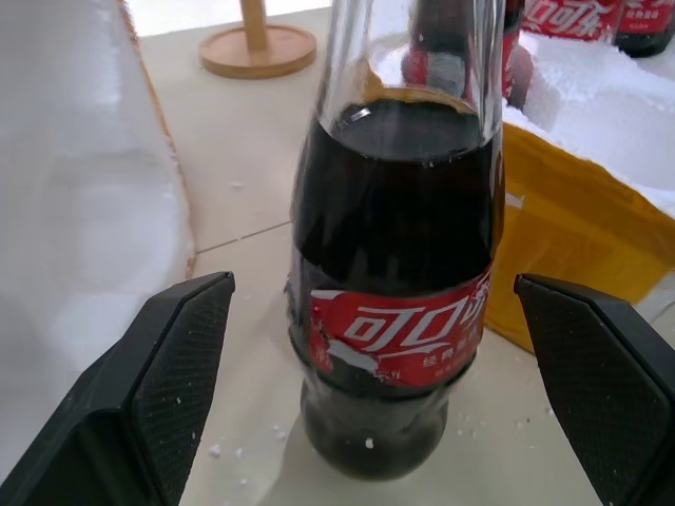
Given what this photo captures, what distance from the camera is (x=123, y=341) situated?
0.221 ft

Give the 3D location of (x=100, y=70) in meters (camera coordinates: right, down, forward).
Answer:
(-0.090, -0.070, 0.157)

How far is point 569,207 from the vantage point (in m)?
0.137

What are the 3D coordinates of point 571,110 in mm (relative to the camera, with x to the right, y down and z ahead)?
(105, -65, 186)

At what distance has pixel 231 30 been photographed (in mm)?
473

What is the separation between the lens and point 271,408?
7.04 inches

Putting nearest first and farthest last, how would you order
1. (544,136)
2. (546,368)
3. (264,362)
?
1. (546,368)
2. (544,136)
3. (264,362)

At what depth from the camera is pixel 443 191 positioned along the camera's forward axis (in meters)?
0.084

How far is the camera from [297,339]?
4.62 inches

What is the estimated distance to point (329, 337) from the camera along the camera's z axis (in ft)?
0.344

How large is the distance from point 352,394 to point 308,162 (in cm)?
6.4

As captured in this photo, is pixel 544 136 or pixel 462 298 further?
pixel 544 136

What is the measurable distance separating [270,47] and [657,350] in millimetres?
463

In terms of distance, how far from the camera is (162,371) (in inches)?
2.57

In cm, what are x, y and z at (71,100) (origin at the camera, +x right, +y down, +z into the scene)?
(-9.3, -5.4, 14.5)

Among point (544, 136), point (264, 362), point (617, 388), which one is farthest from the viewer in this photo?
point (264, 362)

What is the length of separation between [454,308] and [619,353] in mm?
36

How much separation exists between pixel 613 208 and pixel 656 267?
2.2 cm

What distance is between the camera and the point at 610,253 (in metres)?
0.133

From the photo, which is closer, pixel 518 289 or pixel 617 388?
pixel 617 388

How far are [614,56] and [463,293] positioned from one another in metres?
0.185

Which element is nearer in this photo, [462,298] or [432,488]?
[462,298]

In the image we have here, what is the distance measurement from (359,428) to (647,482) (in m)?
0.091
